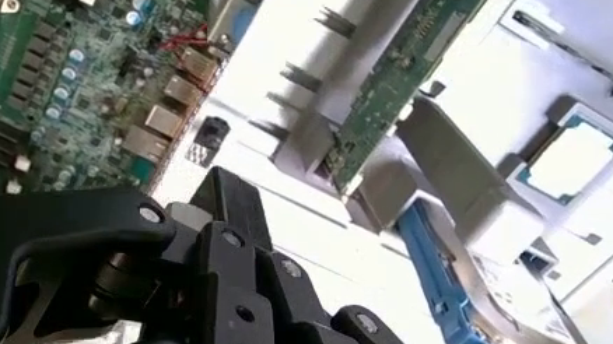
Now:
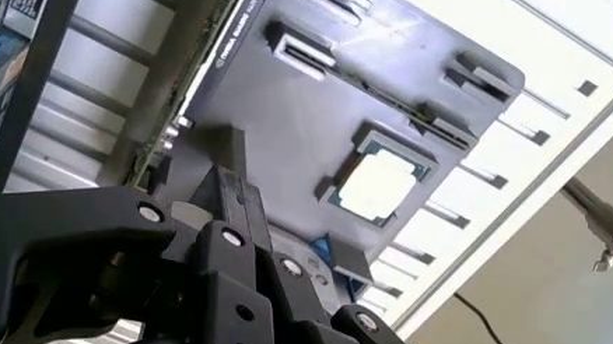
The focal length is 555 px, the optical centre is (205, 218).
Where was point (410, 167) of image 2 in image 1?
[609, 141]
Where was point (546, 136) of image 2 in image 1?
out of view
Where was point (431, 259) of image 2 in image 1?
[598, 240]
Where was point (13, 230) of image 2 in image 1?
on the gripper
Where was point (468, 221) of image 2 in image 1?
out of view
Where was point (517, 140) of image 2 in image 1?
out of view
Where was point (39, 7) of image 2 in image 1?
out of view
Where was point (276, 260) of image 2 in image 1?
on the gripper
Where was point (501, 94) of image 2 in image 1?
out of view
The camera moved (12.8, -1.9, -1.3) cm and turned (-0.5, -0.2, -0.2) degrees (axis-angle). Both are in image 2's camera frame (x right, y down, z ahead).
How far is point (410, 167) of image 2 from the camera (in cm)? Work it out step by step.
In image 1: (609, 141)
Lens distortion: small
Corrected for the turn = (609, 141) rotated by (0.5, 0.2, 0.2) degrees = (613, 137)
Shift in x = 613 - 410 = 203 px
Pixels from centre = 613 - 205 = 408 px
Depth = (focal length * move right - pixels from centre * move ahead) / shift = (555 * 12.8 - 408 * (-1.3)) / 203 = (7104 - (-530.4)) / 203 = 7634.4 / 203 = 37.6 cm
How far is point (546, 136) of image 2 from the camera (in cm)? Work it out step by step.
In image 1: out of view, so can't triangulate
Estimated depth ≈ 37.6 cm
